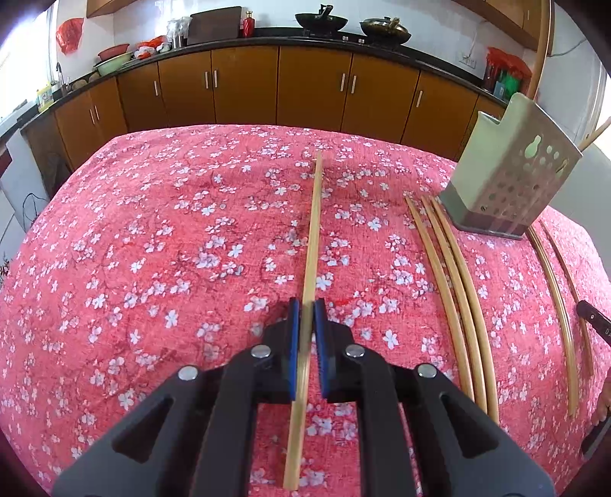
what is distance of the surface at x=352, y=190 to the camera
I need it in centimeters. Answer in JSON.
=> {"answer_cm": 20.0}
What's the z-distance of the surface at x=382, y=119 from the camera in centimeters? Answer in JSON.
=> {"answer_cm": 113.7}
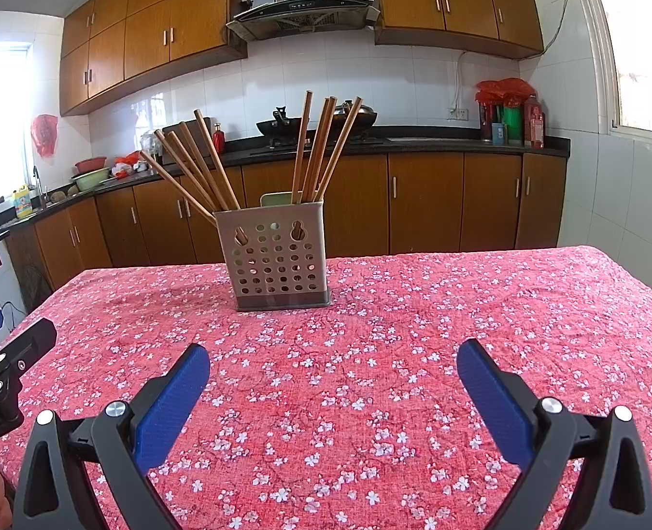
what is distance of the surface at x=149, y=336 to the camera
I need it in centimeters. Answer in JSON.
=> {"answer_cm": 34.0}
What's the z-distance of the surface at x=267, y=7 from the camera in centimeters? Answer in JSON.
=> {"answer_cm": 114.6}
